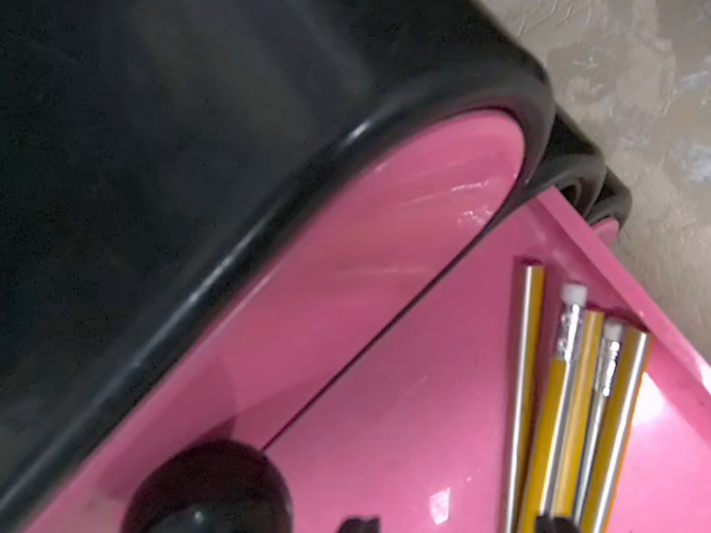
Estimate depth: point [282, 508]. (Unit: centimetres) 12.4
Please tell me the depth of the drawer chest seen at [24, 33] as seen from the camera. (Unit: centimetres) 11.9
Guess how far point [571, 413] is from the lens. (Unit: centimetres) 17.4
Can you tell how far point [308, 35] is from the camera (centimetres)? 8.9
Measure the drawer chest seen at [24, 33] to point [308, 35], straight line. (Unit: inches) 2.3
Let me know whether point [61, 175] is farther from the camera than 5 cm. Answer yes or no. Yes.
